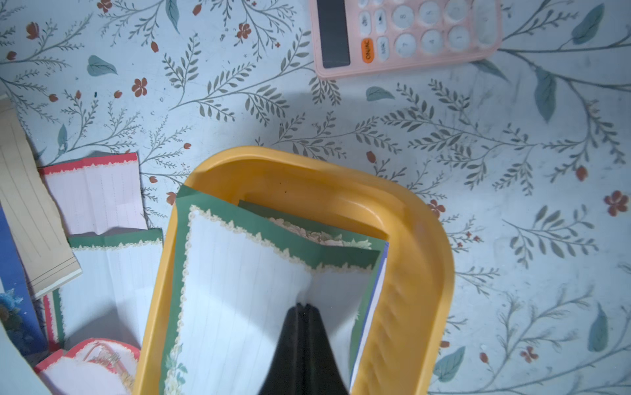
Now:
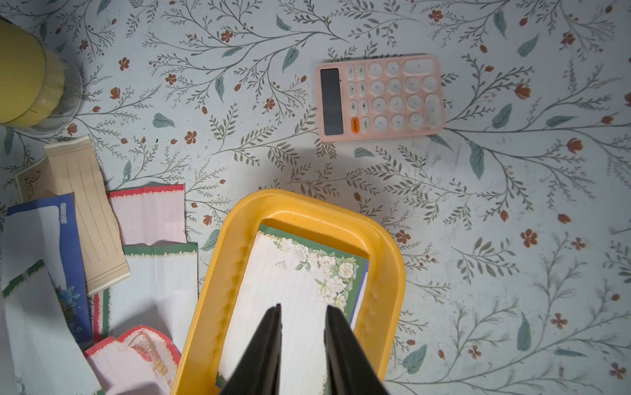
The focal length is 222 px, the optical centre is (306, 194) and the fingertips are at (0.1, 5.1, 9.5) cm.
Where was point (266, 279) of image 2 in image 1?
[247, 274]
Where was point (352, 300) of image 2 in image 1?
[366, 295]
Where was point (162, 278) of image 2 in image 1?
[120, 275]
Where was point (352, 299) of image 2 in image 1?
[367, 294]
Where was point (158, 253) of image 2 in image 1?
[111, 244]
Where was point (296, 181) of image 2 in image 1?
[286, 140]
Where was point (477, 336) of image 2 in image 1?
[534, 335]
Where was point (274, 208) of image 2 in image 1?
[256, 178]
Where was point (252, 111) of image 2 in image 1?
[219, 43]
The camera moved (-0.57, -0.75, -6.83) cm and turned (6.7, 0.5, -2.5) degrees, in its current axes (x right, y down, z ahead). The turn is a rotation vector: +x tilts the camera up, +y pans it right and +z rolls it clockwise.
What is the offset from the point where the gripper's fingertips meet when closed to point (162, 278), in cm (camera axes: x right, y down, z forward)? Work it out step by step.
Match in image 1: (120, 275)
Lens distortion: small
Corrected for the turn = (120, 275) rotated by (-6.7, -0.5, 2.5) degrees = (103, 298)
Disparity in x = 103 - 162 = -59 px
Pixels from centre = 103 - 306 = -203 px
Depth = (focal length · move right - pixels from centre · move ahead) / disparity = (222 · (-0.57) - (-203) · (-6.83)) / (-59) = (-126.54 - 1386.49) / (-59) = -1513.03 / (-59) = 25.6 cm
Right of the camera ≈ -16.7 cm
Down from the camera ≈ 9.1 cm
From the fingertips = (right, down, depth) - fingertips = (-16.7, 9.1, 25.6) - (0.1, 5.1, 9.5) = (-16.8, 4.0, 16.1) cm
Between the fingers? no
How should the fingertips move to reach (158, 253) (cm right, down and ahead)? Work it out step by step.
Match in image 1: (111, 244)
Lens distortion: small
Corrected for the turn = (111, 244) rotated by (-6.7, -0.5, 2.5) degrees = (99, 264)
Disparity in x = 99 - 158 = -59 px
Pixels from centre = 99 - 306 = -207 px
Depth = (focal length · move right - pixels from centre · move ahead) / disparity = (222 · (-0.57) - (-207) · (-6.83)) / (-59) = (-126.54 - 1413.81) / (-59) = -1540.35 / (-59) = 26.1 cm
Right of the camera ≈ -17.4 cm
Down from the camera ≈ 6.5 cm
From the fingertips = (right, down, depth) - fingertips = (-17.4, 6.5, 26.1) - (0.1, 5.1, 9.5) = (-17.5, 1.4, 16.6) cm
Between the fingers? no
